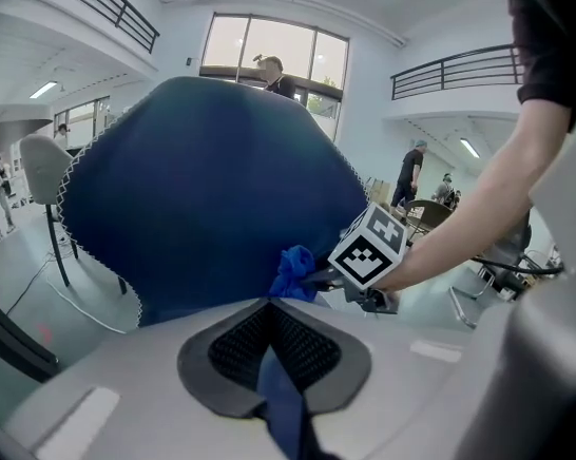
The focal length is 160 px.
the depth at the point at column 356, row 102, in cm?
320.6 centimetres
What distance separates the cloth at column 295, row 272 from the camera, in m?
0.282 metres
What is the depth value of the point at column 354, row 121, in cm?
341.1 centimetres
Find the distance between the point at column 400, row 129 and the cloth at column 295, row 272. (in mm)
5536 millimetres
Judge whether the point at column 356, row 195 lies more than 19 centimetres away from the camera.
yes
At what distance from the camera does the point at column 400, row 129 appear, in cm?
365.6 centimetres
